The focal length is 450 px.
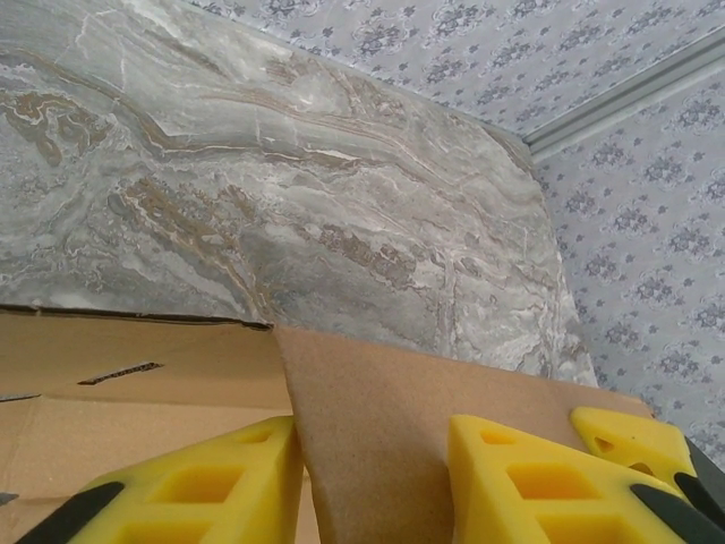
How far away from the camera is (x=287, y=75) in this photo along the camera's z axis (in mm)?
425

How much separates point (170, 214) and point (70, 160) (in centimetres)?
6.6

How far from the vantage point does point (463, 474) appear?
7.7 centimetres

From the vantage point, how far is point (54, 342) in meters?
0.245

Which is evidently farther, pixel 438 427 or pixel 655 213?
pixel 655 213

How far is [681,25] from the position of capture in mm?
574

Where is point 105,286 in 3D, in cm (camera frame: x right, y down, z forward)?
(-16.1, 0.8, 27.0)

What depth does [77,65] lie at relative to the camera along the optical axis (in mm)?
296

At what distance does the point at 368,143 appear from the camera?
478 millimetres

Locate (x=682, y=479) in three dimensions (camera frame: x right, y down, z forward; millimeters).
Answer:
(99, 65, 139)

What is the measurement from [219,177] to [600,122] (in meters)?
0.659

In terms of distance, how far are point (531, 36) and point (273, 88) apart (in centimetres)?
33.4

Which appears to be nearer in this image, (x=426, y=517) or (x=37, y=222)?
(x=426, y=517)

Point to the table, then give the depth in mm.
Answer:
(283,170), 389 mm

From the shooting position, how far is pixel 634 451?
0.488ft

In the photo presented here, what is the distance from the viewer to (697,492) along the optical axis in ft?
0.446

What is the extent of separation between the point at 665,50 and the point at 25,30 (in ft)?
2.427

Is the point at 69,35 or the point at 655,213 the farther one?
the point at 655,213
